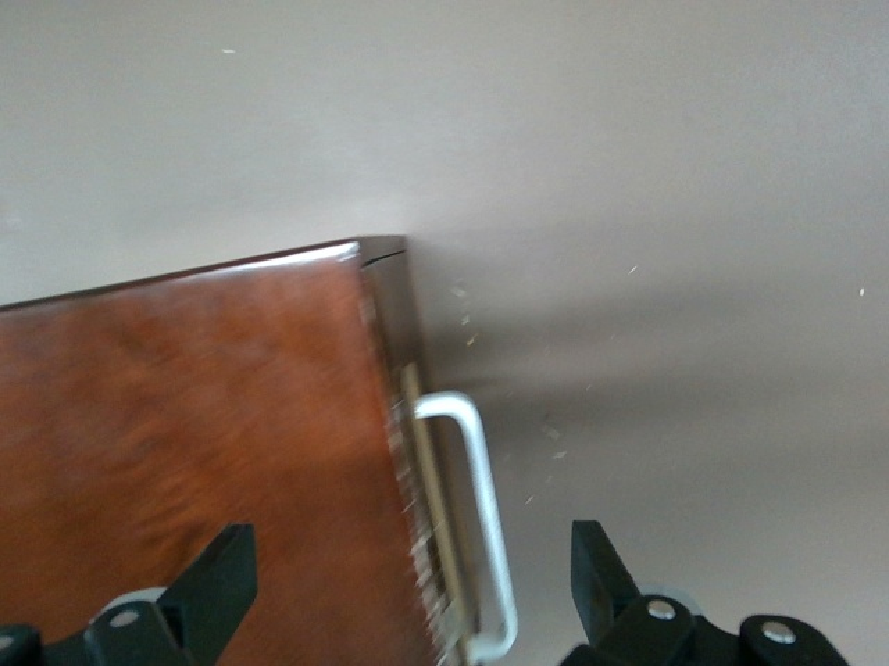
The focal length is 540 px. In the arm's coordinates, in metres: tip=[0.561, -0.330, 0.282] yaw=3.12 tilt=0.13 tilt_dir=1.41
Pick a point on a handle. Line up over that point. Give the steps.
Handle: at (486, 645)
Where the gripper would land: (433, 402)
Offset right in the image ~ 0.027 m
Offset up in the image ~ -0.151 m
Image right, in the arm's axes = (cos(yaw), sin(yaw)) = (cos(3.12), sin(3.12)) = (-1.000, 0.022)
Image up, in the arm's axes = (-sin(yaw), cos(yaw)) = (-0.022, -1.000)
Move = offset right * image right + offset up * image up = 0.027 * (-1.000, 0.022) + (-0.151) * (-0.022, -1.000) = (-0.024, 0.152) m
Goal = tip + move = (0.561, -0.330) + (-0.024, 0.152) = (0.537, -0.178) m
Length of the move = sqrt((-0.024)**2 + 0.152**2) = 0.154 m
Lined up to begin with (within 0.02 m)? 0.154 >= 0.02, so no
